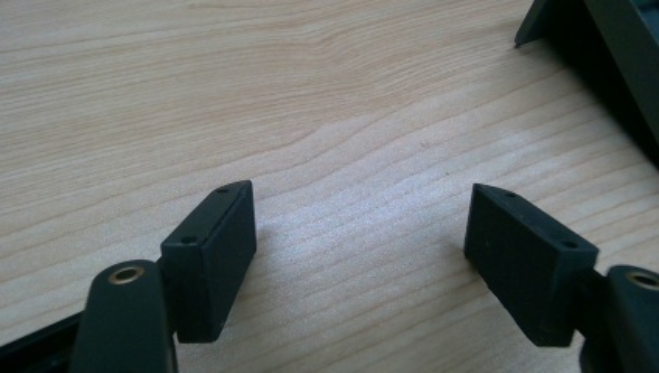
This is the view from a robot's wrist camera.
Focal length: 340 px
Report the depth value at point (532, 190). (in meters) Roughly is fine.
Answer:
Point (532, 190) appears at a camera distance of 0.12 m.
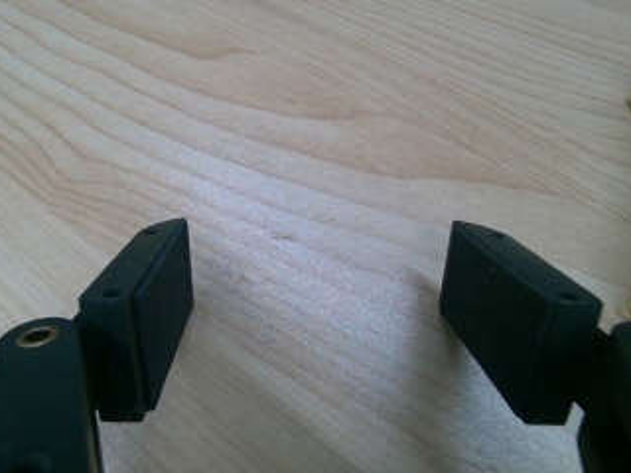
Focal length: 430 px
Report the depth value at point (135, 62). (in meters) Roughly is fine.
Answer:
Point (135, 62) appears at a camera distance of 0.14 m.
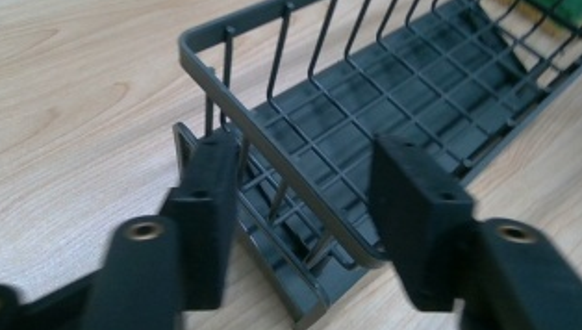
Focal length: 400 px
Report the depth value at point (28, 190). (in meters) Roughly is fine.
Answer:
Point (28, 190) appears at a camera distance of 0.19 m.
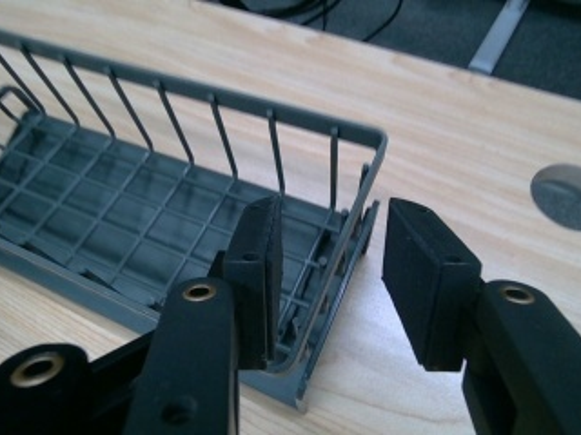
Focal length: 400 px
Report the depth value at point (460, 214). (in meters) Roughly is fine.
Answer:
Point (460, 214) appears at a camera distance of 0.24 m.
